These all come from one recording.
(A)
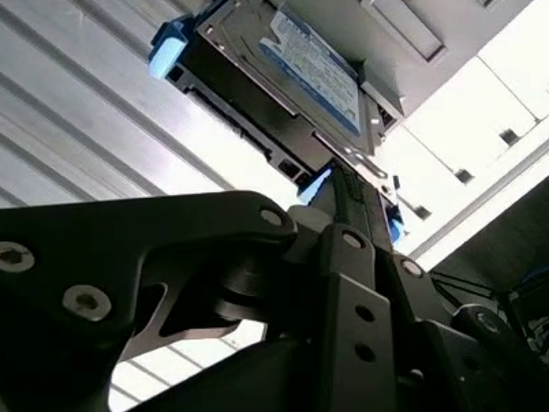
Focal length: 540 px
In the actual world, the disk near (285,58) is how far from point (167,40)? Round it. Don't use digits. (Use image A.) seven centimetres
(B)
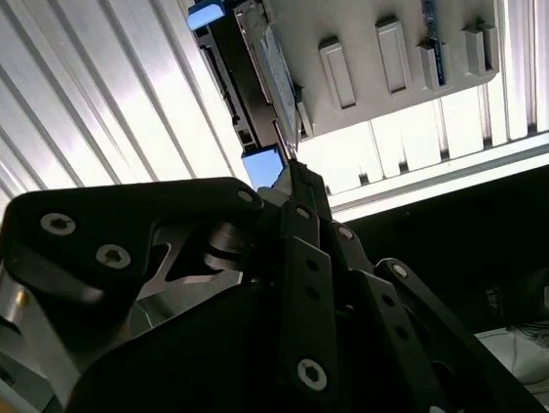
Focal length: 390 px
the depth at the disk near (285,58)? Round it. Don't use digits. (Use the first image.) twenty-four centimetres
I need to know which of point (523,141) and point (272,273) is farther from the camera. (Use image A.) point (523,141)
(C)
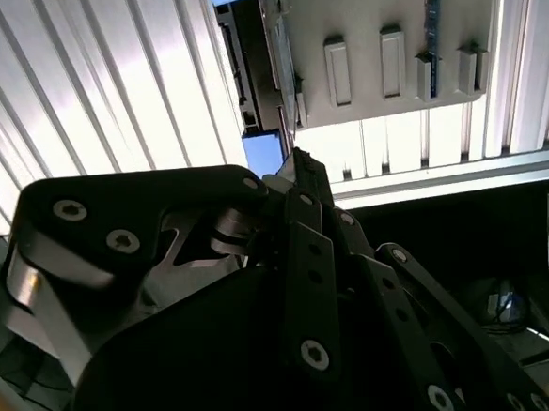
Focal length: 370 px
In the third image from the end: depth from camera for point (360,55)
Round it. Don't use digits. thirty-three centimetres
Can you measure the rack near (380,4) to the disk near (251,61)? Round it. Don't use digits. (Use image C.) seventeen centimetres
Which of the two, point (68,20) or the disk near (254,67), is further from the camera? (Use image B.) point (68,20)
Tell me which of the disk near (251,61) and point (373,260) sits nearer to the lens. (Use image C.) point (373,260)
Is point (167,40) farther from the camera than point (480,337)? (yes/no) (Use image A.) yes
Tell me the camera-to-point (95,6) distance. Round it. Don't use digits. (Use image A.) thirty-four centimetres
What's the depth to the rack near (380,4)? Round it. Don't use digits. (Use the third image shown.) twenty-nine centimetres
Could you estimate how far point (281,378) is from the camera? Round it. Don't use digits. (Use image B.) six centimetres
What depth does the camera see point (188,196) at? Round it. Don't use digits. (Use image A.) eleven centimetres
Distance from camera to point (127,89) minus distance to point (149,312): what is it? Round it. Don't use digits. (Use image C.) twenty-seven centimetres
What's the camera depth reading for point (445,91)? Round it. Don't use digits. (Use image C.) thirty-three centimetres
